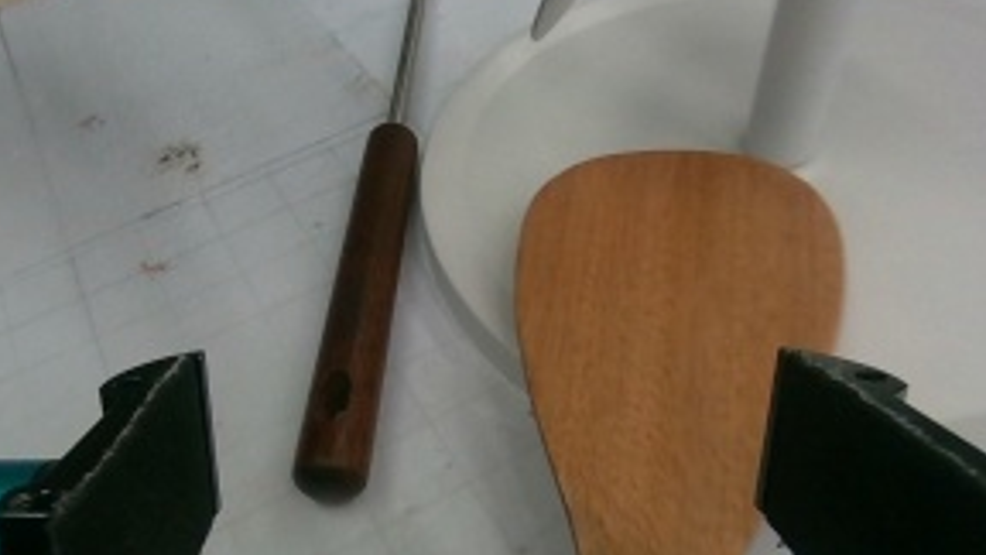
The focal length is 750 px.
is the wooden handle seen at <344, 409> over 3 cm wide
No.
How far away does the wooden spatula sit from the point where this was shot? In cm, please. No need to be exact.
18 cm.
